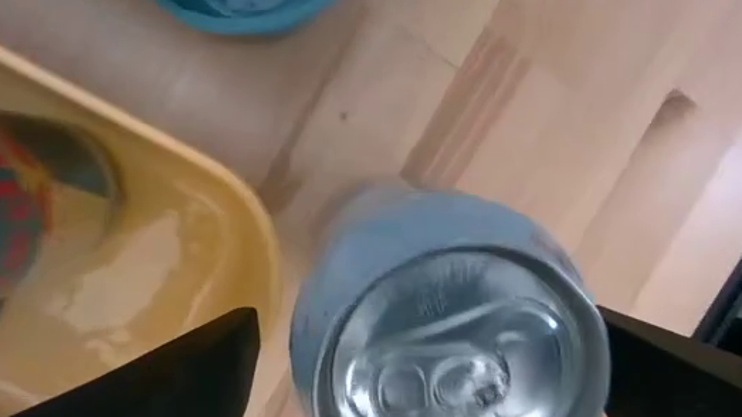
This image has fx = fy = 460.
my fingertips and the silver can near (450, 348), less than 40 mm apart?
yes
